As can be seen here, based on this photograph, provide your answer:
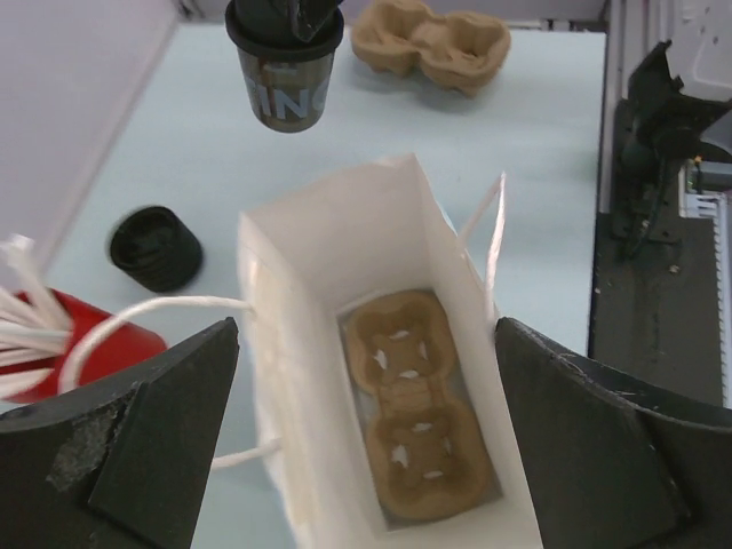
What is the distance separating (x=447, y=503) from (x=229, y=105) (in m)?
0.621

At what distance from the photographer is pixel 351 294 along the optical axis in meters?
0.453

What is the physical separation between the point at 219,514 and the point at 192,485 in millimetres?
410

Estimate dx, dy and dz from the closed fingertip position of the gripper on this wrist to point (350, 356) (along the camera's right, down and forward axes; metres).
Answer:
(-0.018, 0.062, 0.308)

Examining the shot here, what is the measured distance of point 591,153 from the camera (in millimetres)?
551

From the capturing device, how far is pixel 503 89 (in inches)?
24.12

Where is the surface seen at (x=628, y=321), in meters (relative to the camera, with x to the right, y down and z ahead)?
(0.271, 0.046, 0.464)

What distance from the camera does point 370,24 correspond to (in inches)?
24.57

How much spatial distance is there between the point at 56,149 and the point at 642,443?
0.785 m

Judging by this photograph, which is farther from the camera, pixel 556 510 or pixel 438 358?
pixel 438 358

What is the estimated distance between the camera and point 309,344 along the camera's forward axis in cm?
36.4

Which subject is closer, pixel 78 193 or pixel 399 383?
pixel 399 383

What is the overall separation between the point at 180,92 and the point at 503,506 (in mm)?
736

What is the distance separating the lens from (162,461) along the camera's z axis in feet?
0.316

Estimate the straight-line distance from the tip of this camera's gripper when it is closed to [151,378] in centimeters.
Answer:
7.1

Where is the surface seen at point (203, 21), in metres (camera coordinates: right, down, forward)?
(-0.303, -0.466, 0.803)

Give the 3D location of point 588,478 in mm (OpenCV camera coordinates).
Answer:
(43, 40, 88)

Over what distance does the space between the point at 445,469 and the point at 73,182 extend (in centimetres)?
66.5

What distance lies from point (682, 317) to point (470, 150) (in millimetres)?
308

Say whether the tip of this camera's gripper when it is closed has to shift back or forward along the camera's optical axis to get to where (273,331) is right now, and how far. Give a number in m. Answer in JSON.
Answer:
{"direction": "forward", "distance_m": 0.139}

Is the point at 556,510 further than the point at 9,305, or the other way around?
the point at 9,305

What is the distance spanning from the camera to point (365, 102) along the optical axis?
0.644 metres

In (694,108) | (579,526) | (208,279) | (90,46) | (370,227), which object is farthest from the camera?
(90,46)

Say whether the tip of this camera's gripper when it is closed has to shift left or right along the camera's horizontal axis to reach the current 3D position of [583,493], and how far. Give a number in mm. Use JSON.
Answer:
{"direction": "right", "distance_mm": 45}

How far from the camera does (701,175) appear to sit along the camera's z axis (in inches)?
20.34

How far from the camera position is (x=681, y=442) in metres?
0.062

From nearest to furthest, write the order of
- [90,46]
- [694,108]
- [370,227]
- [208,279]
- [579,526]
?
1. [579,526]
2. [370,227]
3. [694,108]
4. [208,279]
5. [90,46]
